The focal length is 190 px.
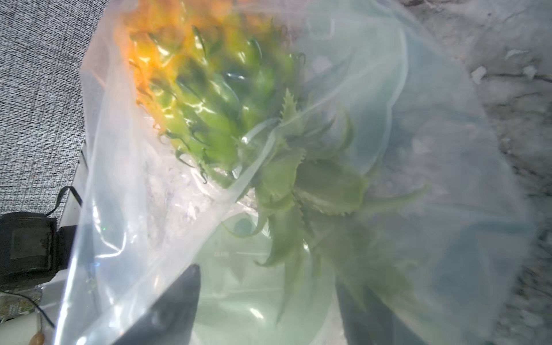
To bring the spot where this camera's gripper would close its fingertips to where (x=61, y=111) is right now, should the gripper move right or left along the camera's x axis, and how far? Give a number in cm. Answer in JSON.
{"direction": "left", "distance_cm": 50.7}

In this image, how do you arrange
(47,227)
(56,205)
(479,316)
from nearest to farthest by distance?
(479,316)
(47,227)
(56,205)

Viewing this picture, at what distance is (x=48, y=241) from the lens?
284 millimetres

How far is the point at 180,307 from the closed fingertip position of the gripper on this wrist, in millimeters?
40

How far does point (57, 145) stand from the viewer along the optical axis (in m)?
0.493

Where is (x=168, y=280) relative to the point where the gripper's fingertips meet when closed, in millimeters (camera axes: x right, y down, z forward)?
(-133, 88, 159)

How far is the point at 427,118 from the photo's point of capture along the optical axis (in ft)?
0.402

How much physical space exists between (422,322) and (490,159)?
9.5 centimetres

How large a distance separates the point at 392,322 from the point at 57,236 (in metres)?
0.444

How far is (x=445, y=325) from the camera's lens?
4.29 inches

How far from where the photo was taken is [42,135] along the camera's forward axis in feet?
1.526

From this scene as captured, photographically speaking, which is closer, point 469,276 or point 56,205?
point 469,276

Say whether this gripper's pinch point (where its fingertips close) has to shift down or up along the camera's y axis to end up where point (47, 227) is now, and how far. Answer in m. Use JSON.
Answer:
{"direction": "down", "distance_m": 0.034}

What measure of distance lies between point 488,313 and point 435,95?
0.116m

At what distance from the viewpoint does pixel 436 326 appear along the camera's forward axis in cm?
11.1

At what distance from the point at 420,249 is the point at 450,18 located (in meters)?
0.137

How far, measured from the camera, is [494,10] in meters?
0.112

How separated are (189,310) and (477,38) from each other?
0.207 m

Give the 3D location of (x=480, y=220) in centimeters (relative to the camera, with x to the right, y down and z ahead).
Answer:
(11.6, 2.7, 10.5)

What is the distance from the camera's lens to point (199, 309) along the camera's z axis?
0.159 m

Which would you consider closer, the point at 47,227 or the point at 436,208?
the point at 436,208

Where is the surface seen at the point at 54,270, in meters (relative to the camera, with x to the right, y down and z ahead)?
(-0.320, 0.143, 0.287)

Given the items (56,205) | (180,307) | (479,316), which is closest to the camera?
(180,307)

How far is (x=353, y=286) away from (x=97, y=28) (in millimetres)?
662

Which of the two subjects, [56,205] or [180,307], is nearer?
[180,307]

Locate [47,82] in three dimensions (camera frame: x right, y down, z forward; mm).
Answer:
(-498, -178, 431)

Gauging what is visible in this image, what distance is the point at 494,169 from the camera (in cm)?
10.4
